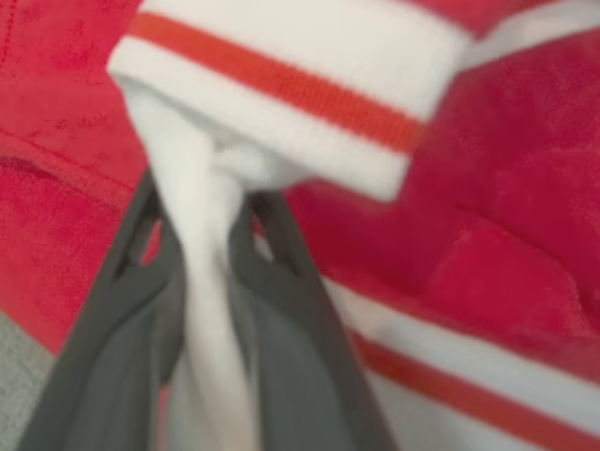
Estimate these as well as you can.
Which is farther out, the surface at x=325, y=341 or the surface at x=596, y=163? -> The surface at x=596, y=163
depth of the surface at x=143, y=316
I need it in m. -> About 0.076 m
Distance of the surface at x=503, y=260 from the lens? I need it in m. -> About 0.184 m
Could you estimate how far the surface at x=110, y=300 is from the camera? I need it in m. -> About 0.077 m
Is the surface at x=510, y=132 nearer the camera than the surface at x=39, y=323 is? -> Yes
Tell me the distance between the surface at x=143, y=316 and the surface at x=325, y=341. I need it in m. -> About 0.019 m
